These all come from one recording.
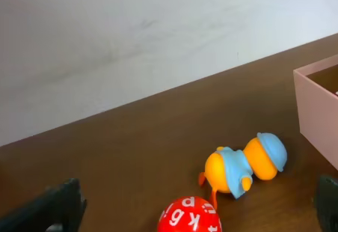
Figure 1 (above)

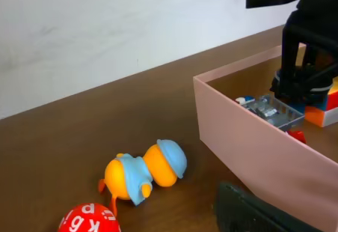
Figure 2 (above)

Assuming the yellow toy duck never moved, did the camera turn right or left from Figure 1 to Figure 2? right
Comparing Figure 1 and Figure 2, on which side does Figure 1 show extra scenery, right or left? left
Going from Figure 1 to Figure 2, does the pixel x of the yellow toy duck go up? no
